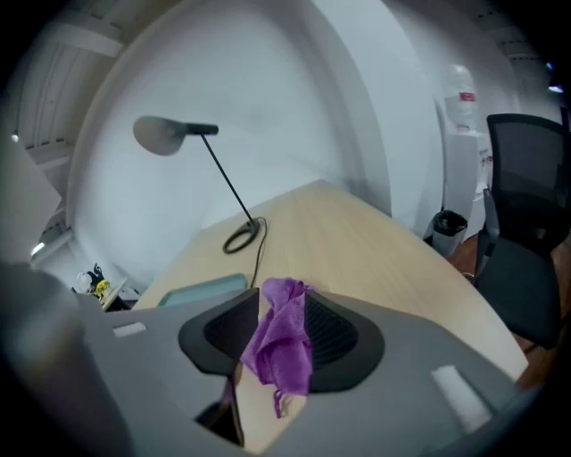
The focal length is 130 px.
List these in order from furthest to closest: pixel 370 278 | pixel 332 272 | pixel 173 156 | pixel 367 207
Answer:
1. pixel 173 156
2. pixel 367 207
3. pixel 332 272
4. pixel 370 278

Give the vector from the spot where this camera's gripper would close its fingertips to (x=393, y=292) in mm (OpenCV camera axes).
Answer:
(149, 36, 31)

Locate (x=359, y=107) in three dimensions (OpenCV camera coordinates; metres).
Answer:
(0.350, -0.552, 0.464)

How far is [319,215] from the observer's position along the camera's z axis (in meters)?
0.384

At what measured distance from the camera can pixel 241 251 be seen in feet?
1.284

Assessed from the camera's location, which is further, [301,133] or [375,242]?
[301,133]

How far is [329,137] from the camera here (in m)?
0.636

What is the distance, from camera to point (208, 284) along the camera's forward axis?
305 millimetres

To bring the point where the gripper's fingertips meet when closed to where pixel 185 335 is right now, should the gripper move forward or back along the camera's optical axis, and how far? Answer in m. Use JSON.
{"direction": "back", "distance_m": 0.068}

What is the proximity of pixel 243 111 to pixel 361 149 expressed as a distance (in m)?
0.682

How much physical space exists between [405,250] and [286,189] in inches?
26.87

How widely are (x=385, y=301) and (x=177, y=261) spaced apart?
82.0 centimetres

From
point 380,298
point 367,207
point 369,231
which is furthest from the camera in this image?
point 367,207

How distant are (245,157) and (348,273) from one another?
77.0 centimetres

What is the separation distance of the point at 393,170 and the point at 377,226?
1.471ft

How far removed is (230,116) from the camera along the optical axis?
1.988ft

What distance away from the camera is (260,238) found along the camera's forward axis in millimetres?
411

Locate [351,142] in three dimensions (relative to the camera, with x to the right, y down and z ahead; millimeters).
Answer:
(374, -458, 634)

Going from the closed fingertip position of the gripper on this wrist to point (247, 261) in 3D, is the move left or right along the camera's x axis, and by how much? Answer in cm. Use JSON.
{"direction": "left", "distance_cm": 8.7}

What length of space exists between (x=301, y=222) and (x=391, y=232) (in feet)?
0.770

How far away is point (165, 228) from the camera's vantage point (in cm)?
94.4

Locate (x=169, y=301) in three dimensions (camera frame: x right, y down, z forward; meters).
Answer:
(-0.342, 0.228, 0.297)

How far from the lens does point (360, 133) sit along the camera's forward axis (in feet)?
1.823

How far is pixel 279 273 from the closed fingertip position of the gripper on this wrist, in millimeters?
157

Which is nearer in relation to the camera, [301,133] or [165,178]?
[301,133]

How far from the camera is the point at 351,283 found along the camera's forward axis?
0.585 feet

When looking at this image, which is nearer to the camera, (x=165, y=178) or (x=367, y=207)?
(x=367, y=207)
